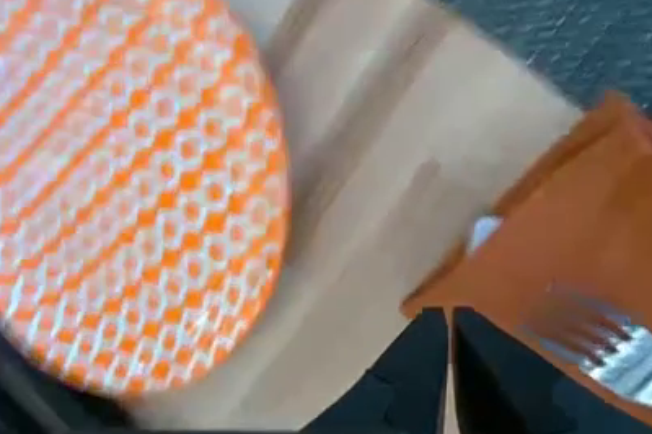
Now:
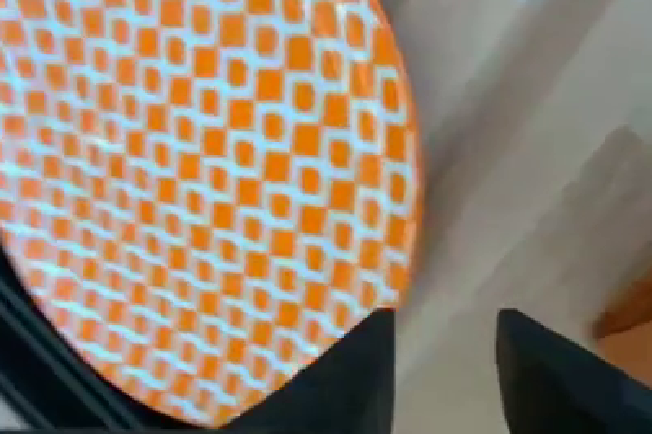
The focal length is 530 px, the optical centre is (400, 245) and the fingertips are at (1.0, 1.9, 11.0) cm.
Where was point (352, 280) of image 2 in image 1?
[242, 267]
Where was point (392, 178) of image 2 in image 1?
[271, 190]
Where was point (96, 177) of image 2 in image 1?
[45, 182]
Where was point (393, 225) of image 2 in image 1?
[272, 224]
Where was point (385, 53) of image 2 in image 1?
[269, 99]
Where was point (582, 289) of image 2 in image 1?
[405, 273]
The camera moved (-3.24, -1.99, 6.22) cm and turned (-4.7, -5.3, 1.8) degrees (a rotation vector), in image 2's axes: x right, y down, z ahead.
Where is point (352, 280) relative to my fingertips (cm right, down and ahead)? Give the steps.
Match in image 1: (242, 267)
Lens distortion: small
Without the rotation = (242, 267) rotated by (4.7, 5.3, -1.8) degrees = (294, 228)
Disparity in x = 294 - 352 = -58 px
Pixels from centre = 294 - 400 = -106 px
Depth = (focal length * move right - pixels from centre * move ahead) / disparity = (530 * (-3.24) - (-106) * 6.22) / (-58) = (-1717.2 - (-659.32)) / (-58) = -1057.88 / (-58) = 18.2 cm
Right of the camera = (x - centre x) * depth / focal length = (352 - 400) * 18.2 / 530 = -1.6 cm
Down from the camera = (y - centre y) * depth / focal length = (280 - 245) * 18.2 / 530 = 1.2 cm
From the fingertips = (right, down, depth) - fingertips = (-1.6, 1.2, 18.2) - (1.0, 1.9, 11.0) = (-2.6, -0.7, 7.2) cm
Would closing now pinch that exact spot? no
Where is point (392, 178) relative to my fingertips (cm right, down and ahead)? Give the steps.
Match in image 1: (271, 190)
Lens distortion: small
Without the rotation = (271, 190) rotated by (4.7, 5.3, -1.8) degrees = (318, 150)
Disparity in x = 318 - 392 = -74 px
Pixels from centre = 318 - 400 = -82 px
Depth = (focal length * move right - pixels from centre * move ahead) / disparity = (530 * (-3.24) - (-82) * 6.22) / (-74) = (-1717.2 - (-510.04)) / (-74) = -1207.16 / (-74) = 16.3 cm
Right of the camera = (x - centre x) * depth / focal length = (392 - 400) * 16.3 / 530 = -0.2 cm
Down from the camera = (y - centre y) * depth / focal length = (178 - 245) * 16.3 / 530 = -2.1 cm
From the fingertips = (right, down, depth) - fingertips = (-0.2, -2.1, 16.3) - (1.0, 1.9, 11.0) = (-1.2, -4.0, 5.3) cm
Would closing now pinch that exact spot? no
